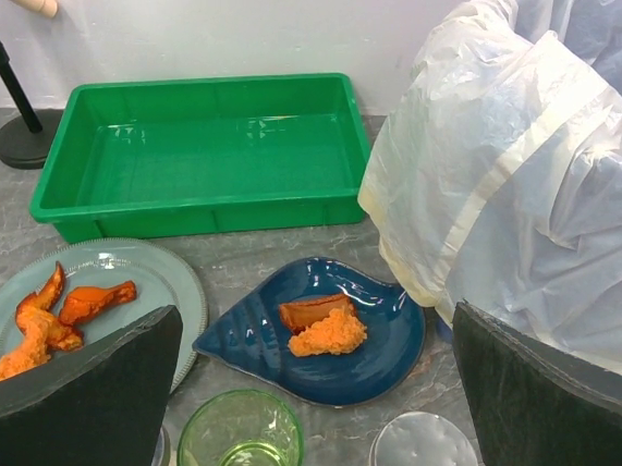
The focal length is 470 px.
Operator: Which side of the silver lid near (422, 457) do I nudge, left or right, so it ends up closer to the middle of the image?
Robot: right
Operator: Within the frame, could more equal-width items be lined up side by side to the right of the silver lid than to its left?
Robot: no
